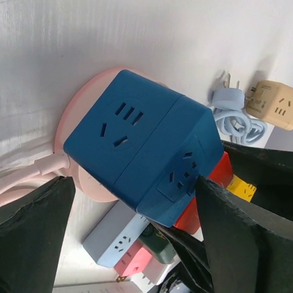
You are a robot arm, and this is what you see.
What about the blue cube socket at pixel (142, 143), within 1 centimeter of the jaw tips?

nope

